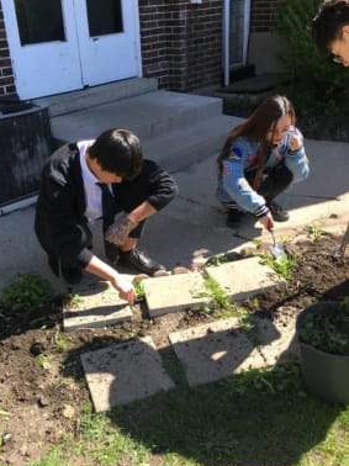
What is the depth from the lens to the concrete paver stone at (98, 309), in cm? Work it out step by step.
Edges: (62, 324), (130, 307)
Actual size parallel to the image plane ≈ 35.9 cm
Size in pixels = √((130 − 62)² + (324 − 307)²) = 70 px
Focal length ≈ 490 px
Depth = focal length × actual size / size in pixels = 490 × 35.9 / 70 = 251.3 cm
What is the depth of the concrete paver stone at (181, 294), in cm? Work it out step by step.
Edges: (145, 299), (205, 285)
Actual size parallel to the image plane ≈ 32.9 cm
Size in pixels = √((205 − 145)² + (299 − 285)²) = 62 px
Depth = focal length × actual size / size in pixels = 490 × 32.9 / 62 = 260.0 cm
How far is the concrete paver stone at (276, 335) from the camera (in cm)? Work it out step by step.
Edges: (274, 318), (274, 365)
Actual size parallel to the image plane ≈ 22.1 cm
Size in pixels = 365 − 318 = 47 px
Depth = focal length × actual size / size in pixels = 490 × 22.1 / 47 = 230.4 cm
